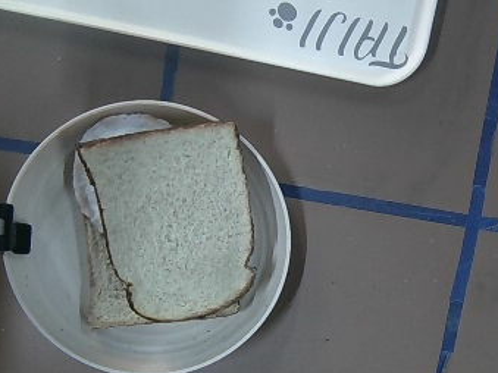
- The bread @ column 171, row 244: how wide, in cm? Reply in plain English.
- Close to 12.6 centimetres.
- Need depth of the bread @ column 171, row 244 from the camera. (Unit: cm) Reply in plain English.
- It's about 49.2 centimetres away.
